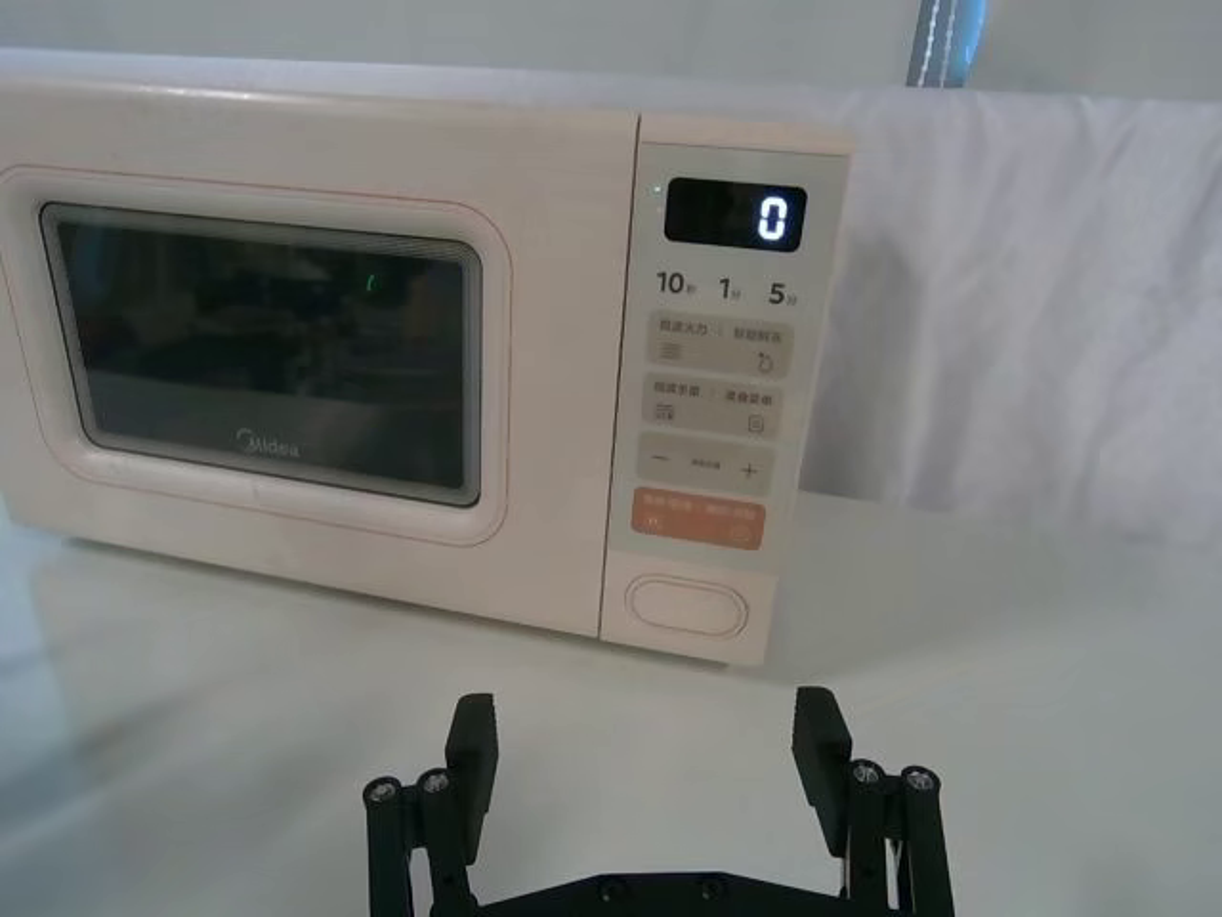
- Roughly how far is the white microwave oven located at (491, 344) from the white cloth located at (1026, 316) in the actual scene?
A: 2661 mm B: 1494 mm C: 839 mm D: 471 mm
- D
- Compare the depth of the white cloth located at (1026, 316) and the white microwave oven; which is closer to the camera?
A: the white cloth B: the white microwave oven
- B
